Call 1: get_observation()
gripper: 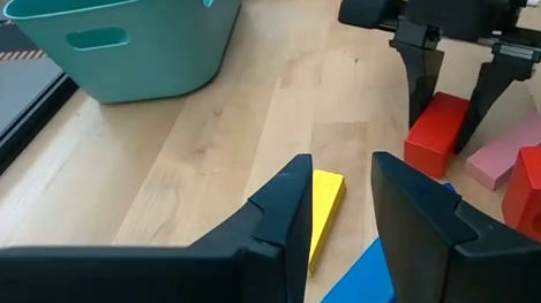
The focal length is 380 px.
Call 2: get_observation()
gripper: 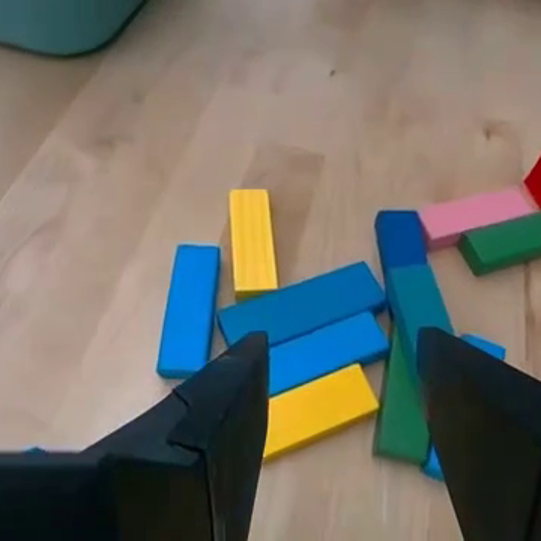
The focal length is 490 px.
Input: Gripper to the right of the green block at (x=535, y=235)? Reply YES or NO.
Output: NO.
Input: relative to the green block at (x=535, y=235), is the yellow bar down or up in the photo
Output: Down.
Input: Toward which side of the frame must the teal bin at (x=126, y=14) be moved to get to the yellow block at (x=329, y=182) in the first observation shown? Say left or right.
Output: Right.
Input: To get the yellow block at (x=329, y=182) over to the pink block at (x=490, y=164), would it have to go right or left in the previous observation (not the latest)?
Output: Right.
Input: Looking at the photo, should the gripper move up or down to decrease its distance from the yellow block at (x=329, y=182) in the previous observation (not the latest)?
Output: Down.
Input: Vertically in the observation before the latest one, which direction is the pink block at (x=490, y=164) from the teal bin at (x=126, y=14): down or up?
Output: Down.
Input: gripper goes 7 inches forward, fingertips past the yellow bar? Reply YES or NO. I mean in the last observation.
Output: YES.
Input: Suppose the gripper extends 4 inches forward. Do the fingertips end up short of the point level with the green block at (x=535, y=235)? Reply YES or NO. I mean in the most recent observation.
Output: YES.
